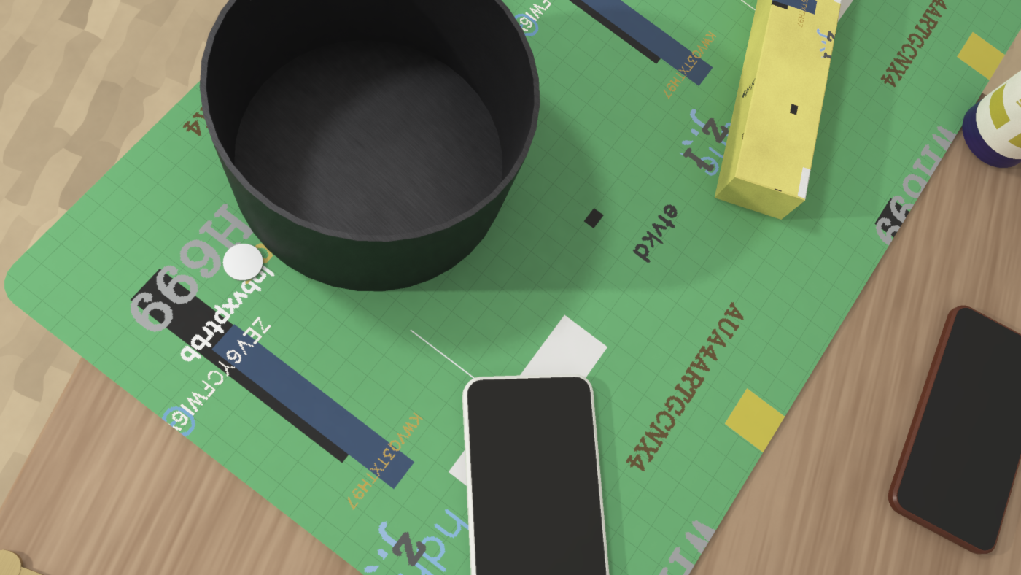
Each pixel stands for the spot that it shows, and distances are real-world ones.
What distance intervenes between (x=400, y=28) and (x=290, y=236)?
0.168 m

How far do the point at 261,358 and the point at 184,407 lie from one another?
0.047 m

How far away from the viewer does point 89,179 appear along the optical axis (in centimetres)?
122.5

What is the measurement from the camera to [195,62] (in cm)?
129.7

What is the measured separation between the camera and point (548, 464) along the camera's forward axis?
1.678 ft

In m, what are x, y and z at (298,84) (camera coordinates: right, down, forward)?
(-0.128, -0.123, 0.557)

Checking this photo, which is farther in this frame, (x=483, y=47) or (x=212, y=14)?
(x=212, y=14)

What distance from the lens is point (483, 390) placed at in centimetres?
51.8

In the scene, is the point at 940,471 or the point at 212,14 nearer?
the point at 940,471

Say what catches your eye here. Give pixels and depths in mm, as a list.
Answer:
- pot (370,129): 556 mm

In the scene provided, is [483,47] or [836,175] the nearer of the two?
[483,47]

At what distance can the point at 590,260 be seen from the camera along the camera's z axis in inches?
22.01

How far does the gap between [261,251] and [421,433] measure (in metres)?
0.139

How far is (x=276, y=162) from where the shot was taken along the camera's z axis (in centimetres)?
54.0

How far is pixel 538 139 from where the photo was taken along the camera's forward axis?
57.7cm

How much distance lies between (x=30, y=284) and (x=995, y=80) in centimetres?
150.6

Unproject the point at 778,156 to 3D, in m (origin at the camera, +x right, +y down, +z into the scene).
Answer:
(0.163, -0.080, 0.561)

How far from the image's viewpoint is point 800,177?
55.9 centimetres
